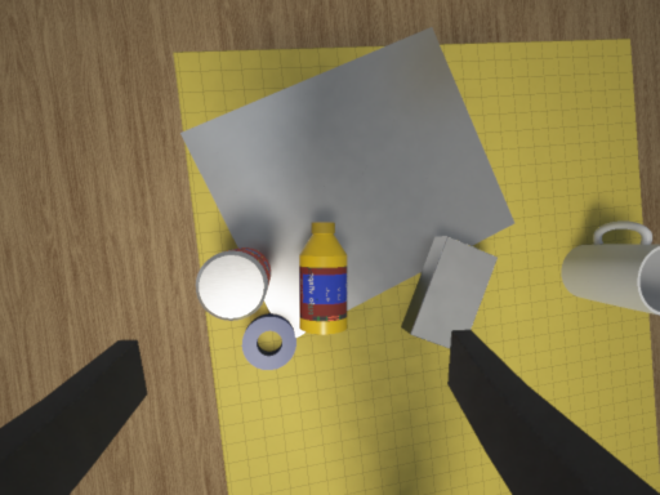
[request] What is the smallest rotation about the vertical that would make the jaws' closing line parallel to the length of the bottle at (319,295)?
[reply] Approx. 88°.
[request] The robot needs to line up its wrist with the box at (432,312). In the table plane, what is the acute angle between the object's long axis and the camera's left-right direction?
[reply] Approx. 69°.
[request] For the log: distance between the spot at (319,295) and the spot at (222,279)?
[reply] Approx. 119 millimeters.
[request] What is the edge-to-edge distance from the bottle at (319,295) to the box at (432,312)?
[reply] Approx. 82 millimeters.
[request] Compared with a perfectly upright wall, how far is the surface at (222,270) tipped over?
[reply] Approx. 90°.
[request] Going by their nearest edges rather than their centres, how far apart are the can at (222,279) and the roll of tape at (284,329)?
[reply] Approx. 26 millimeters.
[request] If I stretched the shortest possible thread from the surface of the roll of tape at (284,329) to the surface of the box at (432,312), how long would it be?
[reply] Approx. 144 millimeters.
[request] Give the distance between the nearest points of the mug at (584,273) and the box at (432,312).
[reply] Approx. 128 millimeters.
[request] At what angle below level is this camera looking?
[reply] Approx. 82°.
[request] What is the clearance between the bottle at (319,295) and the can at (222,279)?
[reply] Approx. 34 millimeters.
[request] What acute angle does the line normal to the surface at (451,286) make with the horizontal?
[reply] Approx. 90°.
